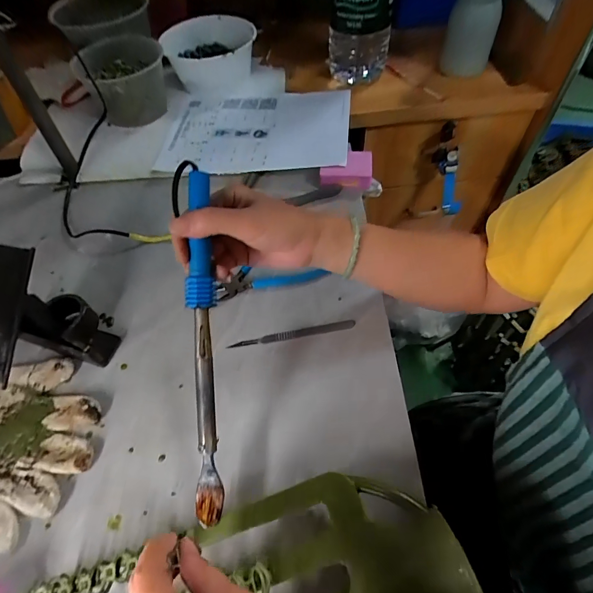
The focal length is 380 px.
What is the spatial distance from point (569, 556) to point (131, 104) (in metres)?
0.798

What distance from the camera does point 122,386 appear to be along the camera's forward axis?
409 mm

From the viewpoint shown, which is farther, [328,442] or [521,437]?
[328,442]

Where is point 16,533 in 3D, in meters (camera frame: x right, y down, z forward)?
(-0.245, 0.207, 0.329)

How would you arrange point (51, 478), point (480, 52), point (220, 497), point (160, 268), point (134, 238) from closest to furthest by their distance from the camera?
1. point (220, 497)
2. point (51, 478)
3. point (160, 268)
4. point (134, 238)
5. point (480, 52)

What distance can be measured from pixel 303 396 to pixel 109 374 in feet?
0.721

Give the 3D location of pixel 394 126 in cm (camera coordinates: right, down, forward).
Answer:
(17.6, -30.5, 67.5)

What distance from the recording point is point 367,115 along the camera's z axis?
0.650 m

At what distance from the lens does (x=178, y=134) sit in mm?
650

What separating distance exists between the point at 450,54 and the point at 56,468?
79.2 cm

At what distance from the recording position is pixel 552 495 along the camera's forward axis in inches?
11.81

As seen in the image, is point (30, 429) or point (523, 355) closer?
point (523, 355)

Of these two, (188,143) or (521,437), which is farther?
(188,143)

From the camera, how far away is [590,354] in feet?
0.787

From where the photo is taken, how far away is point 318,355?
1.335ft

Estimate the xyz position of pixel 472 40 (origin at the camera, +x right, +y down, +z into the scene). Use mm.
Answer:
(279, -407, 596)

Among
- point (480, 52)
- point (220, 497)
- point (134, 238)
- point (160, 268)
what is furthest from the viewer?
point (480, 52)

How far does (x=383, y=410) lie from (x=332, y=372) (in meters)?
0.062

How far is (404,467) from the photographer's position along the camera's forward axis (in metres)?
0.341

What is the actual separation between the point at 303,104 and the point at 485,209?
467 millimetres

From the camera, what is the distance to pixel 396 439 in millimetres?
358

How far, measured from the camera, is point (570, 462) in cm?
28.6

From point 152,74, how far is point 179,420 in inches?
24.59
